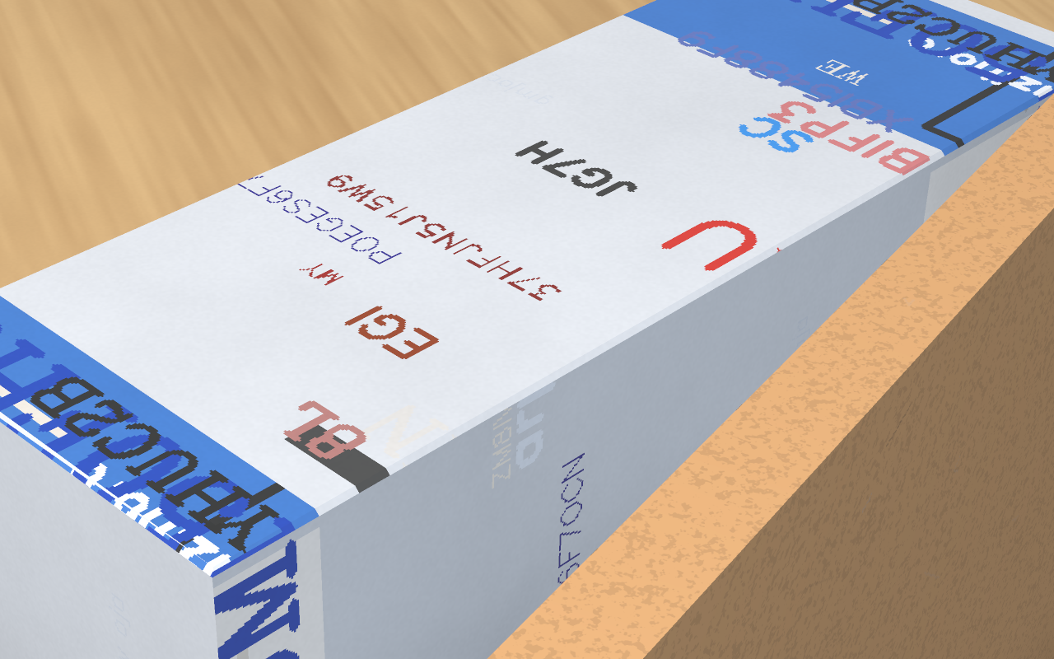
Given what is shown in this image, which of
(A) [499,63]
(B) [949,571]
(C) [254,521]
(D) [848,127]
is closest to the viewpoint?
(B) [949,571]

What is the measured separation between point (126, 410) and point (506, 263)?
0.066 m

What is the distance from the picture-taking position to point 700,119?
370mm

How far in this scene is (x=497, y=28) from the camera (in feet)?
1.813

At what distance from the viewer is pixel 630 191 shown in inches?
13.73

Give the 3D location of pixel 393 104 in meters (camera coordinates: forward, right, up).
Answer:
(0.517, -0.032, 0.054)

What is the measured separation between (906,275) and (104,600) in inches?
4.88

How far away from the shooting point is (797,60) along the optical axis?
390 millimetres

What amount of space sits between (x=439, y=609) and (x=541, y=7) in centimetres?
28.5

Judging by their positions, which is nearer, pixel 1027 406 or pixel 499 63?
pixel 1027 406

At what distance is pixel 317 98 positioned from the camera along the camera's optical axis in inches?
20.40

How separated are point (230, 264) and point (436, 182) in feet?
0.132

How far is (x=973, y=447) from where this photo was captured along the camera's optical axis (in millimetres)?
246

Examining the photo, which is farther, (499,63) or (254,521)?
(499,63)

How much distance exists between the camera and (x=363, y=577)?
0.291 metres

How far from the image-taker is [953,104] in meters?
0.377

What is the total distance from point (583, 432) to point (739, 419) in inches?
4.34

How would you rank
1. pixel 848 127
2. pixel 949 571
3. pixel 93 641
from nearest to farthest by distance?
pixel 949 571, pixel 93 641, pixel 848 127

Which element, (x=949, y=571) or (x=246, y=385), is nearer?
(x=949, y=571)

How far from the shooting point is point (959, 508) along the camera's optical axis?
0.249 metres

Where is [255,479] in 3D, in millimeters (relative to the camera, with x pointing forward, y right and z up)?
(283, -36, -20)

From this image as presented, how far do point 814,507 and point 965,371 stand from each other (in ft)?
0.123

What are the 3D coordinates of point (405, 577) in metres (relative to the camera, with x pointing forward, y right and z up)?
(0.298, -0.017, -0.034)
